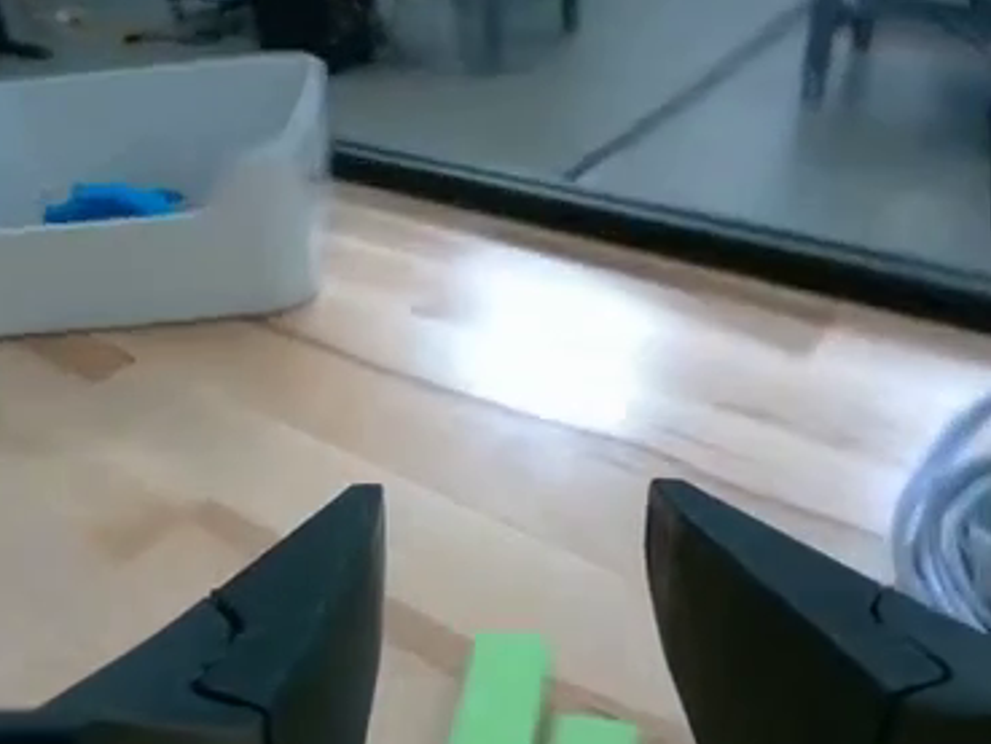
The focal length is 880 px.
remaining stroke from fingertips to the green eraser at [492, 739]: 7 centimeters
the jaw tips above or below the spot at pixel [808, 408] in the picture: below
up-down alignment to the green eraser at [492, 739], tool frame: down by 10 centimeters
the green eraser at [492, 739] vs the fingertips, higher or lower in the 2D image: lower
